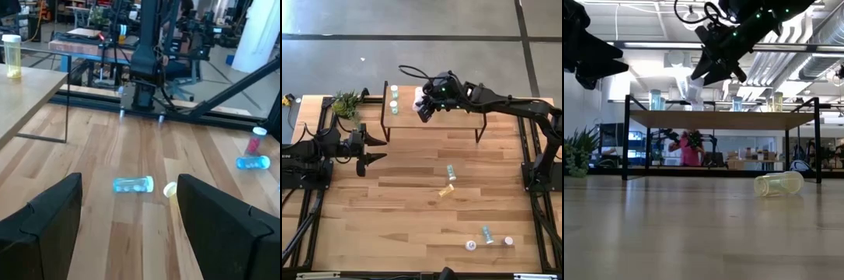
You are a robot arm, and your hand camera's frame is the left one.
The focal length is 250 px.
end effector tip to the light blue bottle @ (132, 184) distance = 310 mm.
